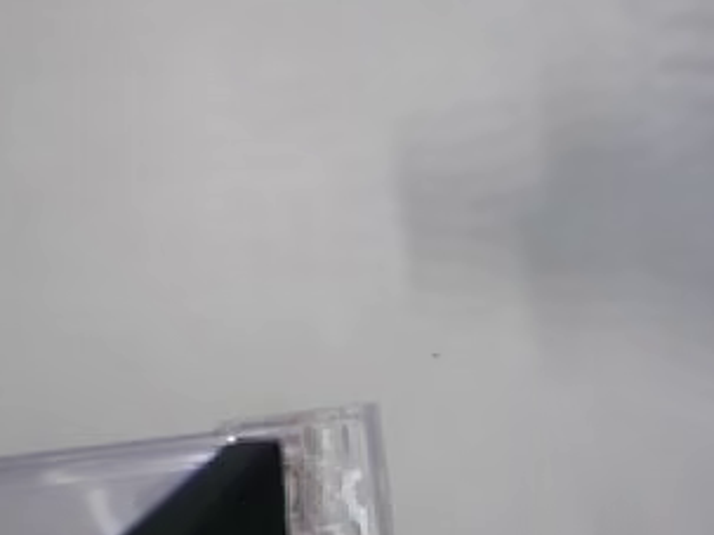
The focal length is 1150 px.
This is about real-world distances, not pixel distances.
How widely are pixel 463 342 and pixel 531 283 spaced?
0.85 inches

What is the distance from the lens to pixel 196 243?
274 mm

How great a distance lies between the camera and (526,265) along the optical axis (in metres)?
0.266

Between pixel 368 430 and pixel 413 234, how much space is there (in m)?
0.049

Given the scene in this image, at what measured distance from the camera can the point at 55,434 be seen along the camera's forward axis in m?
0.287

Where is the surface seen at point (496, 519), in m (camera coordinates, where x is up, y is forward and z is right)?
(-0.062, 0.279, 0.034)

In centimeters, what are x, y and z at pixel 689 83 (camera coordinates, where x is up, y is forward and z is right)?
(4.2, 25.5, 7.5)

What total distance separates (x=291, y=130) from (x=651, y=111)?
82 millimetres

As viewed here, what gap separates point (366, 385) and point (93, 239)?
0.234 ft

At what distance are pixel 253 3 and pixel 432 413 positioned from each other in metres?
0.103

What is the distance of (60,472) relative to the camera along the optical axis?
288mm

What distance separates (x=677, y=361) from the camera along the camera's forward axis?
0.266 metres

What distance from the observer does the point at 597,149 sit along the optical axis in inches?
10.23

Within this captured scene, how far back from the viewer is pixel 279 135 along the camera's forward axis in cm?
26.8

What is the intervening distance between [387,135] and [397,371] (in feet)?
0.183

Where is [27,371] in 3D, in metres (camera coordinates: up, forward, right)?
(-0.024, 0.284, -0.076)

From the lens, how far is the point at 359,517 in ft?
0.926

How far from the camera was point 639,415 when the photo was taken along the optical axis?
0.270 meters
